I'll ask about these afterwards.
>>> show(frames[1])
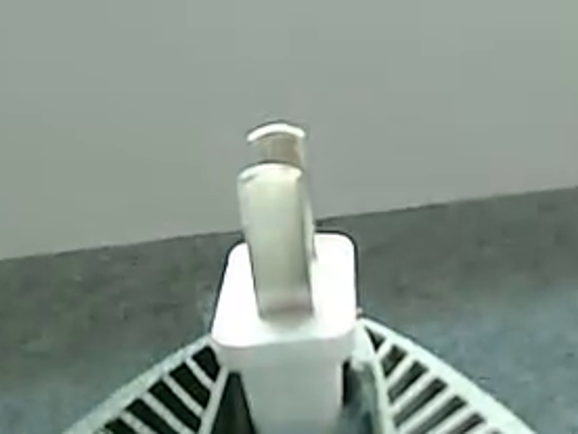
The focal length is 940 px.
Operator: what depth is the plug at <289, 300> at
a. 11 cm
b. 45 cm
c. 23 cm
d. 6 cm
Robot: a.
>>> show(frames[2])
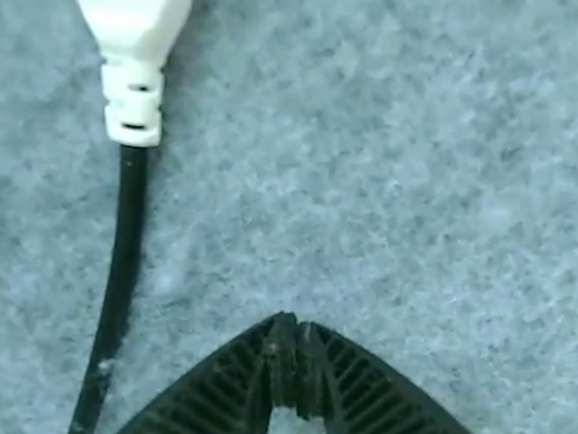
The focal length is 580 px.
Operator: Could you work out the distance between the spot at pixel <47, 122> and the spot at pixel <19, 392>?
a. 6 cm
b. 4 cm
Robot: a.
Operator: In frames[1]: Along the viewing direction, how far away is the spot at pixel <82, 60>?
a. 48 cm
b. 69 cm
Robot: a.
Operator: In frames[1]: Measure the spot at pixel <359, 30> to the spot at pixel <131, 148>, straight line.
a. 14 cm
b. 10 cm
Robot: a.
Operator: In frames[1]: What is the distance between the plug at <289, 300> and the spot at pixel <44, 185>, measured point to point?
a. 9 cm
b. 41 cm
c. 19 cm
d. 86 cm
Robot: b.
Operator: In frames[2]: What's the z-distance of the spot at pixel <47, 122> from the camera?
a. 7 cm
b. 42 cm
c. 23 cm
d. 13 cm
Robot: d.
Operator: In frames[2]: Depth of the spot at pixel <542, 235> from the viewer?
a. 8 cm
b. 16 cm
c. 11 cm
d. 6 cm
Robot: c.
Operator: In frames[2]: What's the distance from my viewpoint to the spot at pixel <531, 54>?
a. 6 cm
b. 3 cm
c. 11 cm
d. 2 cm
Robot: c.
